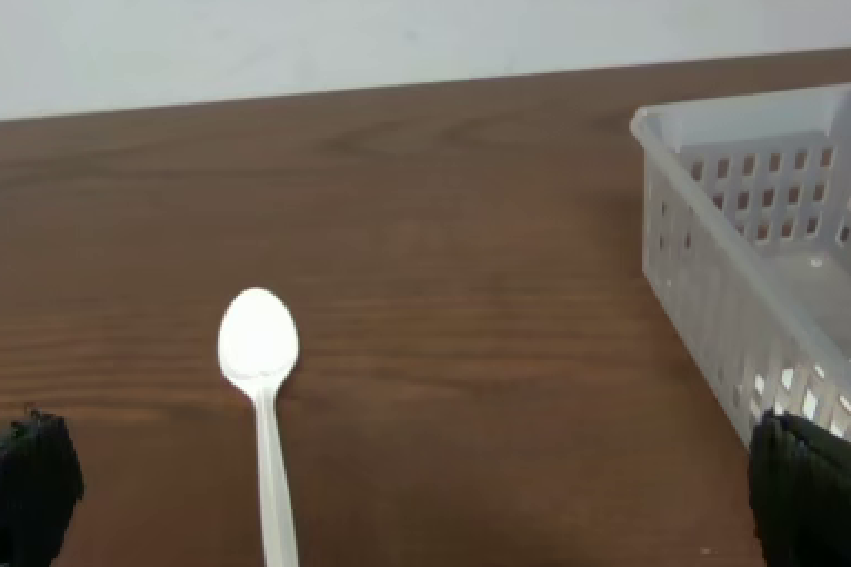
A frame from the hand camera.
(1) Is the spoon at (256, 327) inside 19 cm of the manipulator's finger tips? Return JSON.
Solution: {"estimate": false}
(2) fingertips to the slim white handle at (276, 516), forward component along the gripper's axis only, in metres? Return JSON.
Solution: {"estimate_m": 0.122}
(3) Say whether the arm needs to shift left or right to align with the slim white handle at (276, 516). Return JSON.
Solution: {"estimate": "left"}
